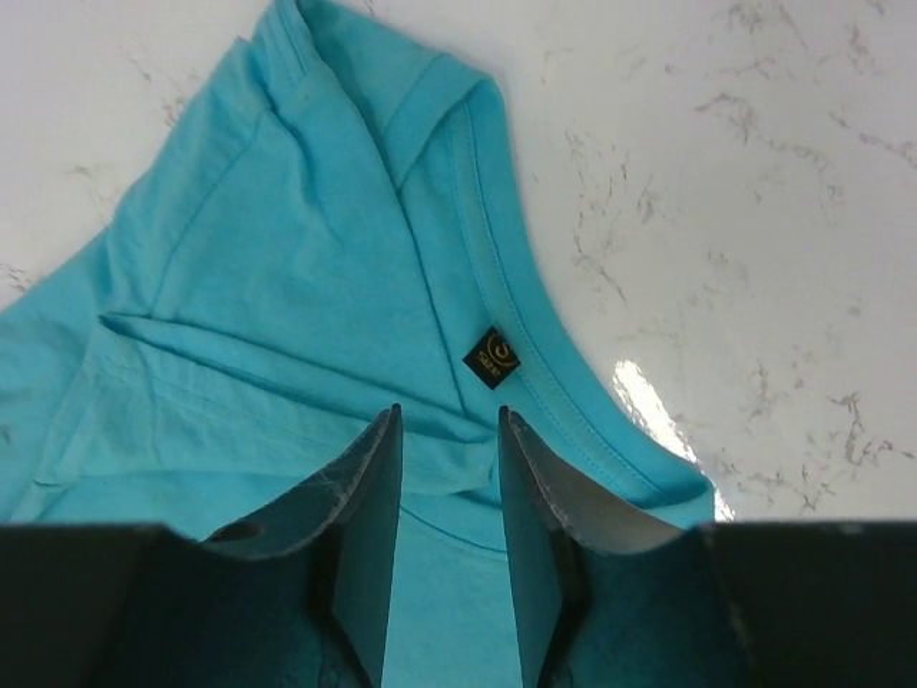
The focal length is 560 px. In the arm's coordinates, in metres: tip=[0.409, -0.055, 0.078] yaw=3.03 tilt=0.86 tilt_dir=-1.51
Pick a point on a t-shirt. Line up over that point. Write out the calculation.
T-shirt: at (301, 273)
Going straight down, the gripper lands at: (483, 397)
Error right in the picture: about -0.070 m
Error up in the picture: about 0.049 m
Picture right, in the arm's axes = (cos(yaw), sin(yaw)) = (cos(3.03), sin(3.03)) = (-0.994, 0.111)
Picture up, in the arm's axes = (-sin(yaw), cos(yaw)) = (-0.111, -0.994)
Move = error right * picture right + error up * picture up = -0.070 * (-0.994, 0.111) + 0.049 * (-0.111, -0.994) = (0.064, -0.056) m
Target = tip + move = (0.409, -0.055) + (0.064, -0.056) = (0.473, -0.111) m
Distance to move = sqrt(0.064^2 + (-0.056)^2) = 0.085 m
Lined up already (within 0.02 m)? 0.085 >= 0.02, so no
